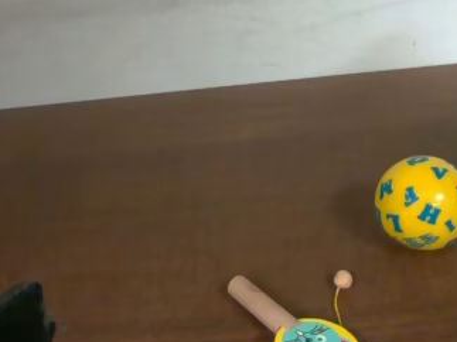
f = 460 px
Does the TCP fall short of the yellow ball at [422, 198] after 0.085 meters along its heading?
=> Yes.
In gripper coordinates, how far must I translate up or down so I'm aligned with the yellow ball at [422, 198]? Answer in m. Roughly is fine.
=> down: 0.10
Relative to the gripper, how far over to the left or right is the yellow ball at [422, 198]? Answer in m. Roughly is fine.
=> right: 0.10
